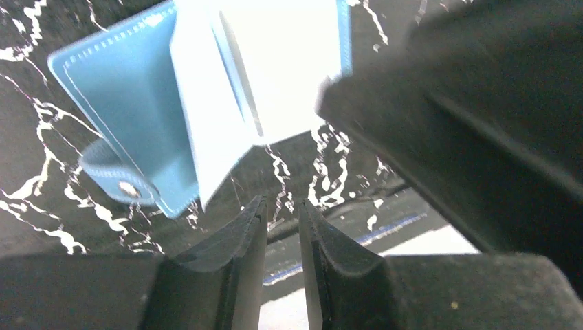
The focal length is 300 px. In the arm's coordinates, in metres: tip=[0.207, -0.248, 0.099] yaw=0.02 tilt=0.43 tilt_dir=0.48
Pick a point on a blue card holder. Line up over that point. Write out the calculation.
Blue card holder: at (112, 69)
Spot straight below the gripper: (243, 134)
Error right in the picture ≈ -0.060 m
Error up in the picture ≈ 0.058 m
Picture right, in the arm's axes = (cos(yaw), sin(yaw)) = (cos(0.02), sin(0.02)) = (1.000, 0.020)
Picture up, in the arm's axes = (-sin(yaw), cos(yaw)) = (-0.020, 1.000)
Move = error right × picture right + error up × picture up = -0.060 × (1.000, 0.020) + 0.058 × (-0.020, 1.000) = (-0.061, 0.057) m
Target = tip + move = (0.207, -0.248) + (-0.061, 0.057) = (0.146, -0.191) m
Length of the move = √((-0.061)² + 0.057²) = 0.083 m
Lined up already (within 0.02 m)? 0.083 ≥ 0.02, so no
